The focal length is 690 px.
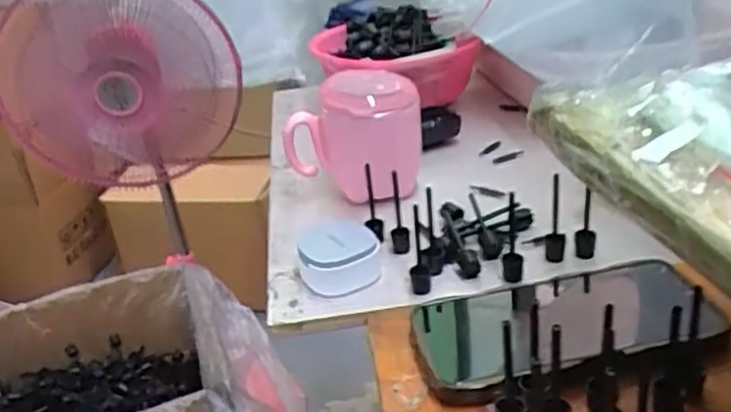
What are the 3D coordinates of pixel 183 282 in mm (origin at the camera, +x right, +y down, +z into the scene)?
(-267, 112, 1020)

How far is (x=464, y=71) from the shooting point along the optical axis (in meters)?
0.712

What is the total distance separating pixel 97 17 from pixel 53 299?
414mm

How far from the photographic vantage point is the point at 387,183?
0.622 metres

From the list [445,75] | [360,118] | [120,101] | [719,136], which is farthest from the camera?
[120,101]

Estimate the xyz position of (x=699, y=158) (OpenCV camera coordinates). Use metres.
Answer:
(0.122, -0.017, 0.254)

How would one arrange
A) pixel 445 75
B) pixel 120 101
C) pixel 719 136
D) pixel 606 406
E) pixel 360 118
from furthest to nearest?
1. pixel 120 101
2. pixel 445 75
3. pixel 360 118
4. pixel 606 406
5. pixel 719 136

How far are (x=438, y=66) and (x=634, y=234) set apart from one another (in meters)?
0.274

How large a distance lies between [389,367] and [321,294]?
0.092 m

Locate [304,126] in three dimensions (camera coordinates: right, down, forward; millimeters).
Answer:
(-50, -65, 567)

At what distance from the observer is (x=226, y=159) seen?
1.700m

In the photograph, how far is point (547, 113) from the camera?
1.117ft

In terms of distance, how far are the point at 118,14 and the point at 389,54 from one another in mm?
500

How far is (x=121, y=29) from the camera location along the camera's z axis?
39.36 inches

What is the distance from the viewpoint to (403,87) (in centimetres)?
53.8

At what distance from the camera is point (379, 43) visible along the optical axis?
0.680m

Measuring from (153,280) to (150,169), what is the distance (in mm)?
174

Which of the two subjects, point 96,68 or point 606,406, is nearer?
point 606,406

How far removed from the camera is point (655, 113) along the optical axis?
0.949 ft

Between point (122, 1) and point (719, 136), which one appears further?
point (122, 1)

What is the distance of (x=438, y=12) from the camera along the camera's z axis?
0.724 m

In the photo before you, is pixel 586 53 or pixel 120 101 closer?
pixel 586 53

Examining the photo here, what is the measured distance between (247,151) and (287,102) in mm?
835
